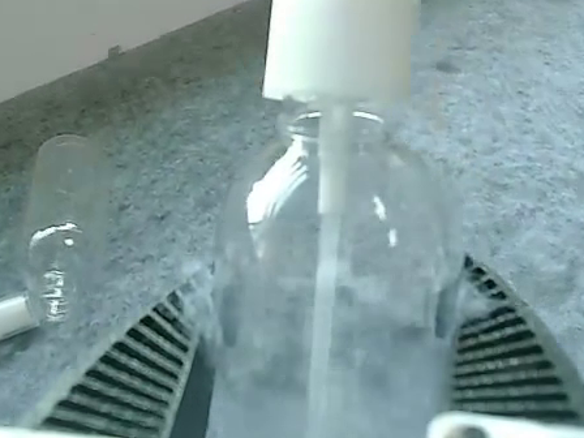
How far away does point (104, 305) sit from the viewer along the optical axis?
0.913 feet

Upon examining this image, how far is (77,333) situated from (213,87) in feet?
0.71

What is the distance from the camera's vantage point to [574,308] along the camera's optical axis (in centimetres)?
25.7

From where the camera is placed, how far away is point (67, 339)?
0.870ft

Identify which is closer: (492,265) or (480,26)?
(492,265)

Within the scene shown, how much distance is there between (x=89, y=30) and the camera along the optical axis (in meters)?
0.45

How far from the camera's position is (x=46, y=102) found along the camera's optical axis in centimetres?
42.3

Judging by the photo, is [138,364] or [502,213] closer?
[138,364]

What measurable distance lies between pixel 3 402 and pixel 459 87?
1.046 feet

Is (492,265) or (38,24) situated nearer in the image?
(492,265)

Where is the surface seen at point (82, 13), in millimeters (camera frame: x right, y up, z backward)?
(-162, 159, -440)

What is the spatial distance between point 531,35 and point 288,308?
418mm

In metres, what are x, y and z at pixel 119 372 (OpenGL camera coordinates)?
(-0.028, -0.025, -0.097)

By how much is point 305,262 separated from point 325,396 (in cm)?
2.1

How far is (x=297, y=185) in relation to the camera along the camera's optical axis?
0.287 feet

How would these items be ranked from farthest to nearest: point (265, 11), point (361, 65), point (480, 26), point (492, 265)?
point (265, 11)
point (480, 26)
point (492, 265)
point (361, 65)

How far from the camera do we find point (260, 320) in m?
0.09

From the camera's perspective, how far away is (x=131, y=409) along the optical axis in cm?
9.0

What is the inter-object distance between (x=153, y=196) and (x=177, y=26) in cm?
22.5

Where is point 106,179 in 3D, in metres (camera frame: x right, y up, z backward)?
(-0.113, 0.024, -0.351)

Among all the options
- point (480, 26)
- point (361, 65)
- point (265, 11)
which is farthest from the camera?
point (265, 11)

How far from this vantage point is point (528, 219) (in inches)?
11.71

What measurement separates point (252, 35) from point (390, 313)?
16.58 inches
